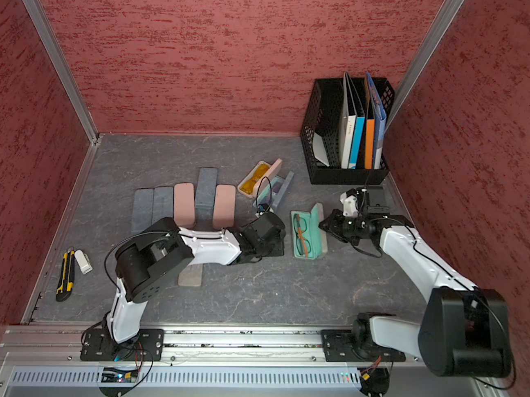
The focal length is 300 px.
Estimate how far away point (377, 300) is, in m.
0.833
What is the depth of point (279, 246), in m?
0.807
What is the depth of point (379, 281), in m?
0.866
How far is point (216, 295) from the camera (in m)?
0.836
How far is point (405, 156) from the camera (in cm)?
107.9
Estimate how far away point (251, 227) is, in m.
0.728
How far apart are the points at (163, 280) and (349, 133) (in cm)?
70.7
